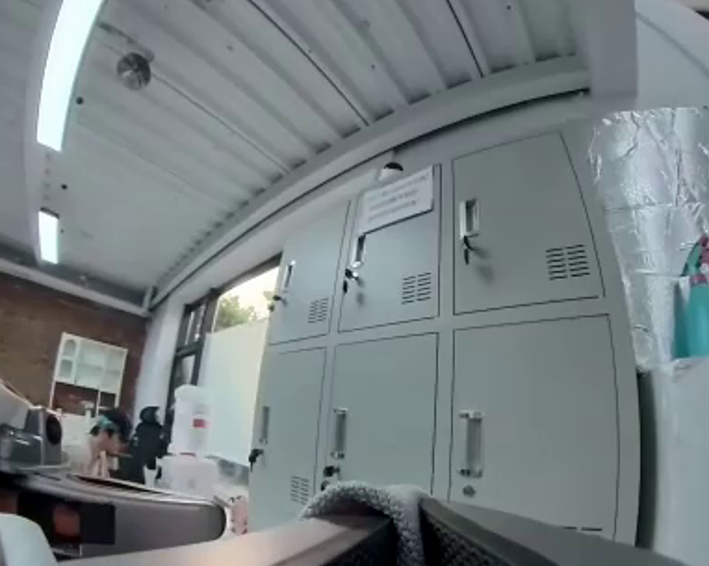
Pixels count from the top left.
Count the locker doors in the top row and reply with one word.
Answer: Three
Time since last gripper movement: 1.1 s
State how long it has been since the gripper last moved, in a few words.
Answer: 1.1 seconds
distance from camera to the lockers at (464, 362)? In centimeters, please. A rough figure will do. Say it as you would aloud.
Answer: Forty-four centimetres
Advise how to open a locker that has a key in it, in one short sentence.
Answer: Turn the key gently to unlock it, then pull the door open by its handle.
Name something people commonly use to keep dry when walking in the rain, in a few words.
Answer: An umbrella or raincoat
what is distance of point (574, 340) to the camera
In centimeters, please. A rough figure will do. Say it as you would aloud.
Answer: Thirty-four centimetres
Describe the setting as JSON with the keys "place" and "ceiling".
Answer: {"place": "indoor room", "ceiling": "white and ridged"}
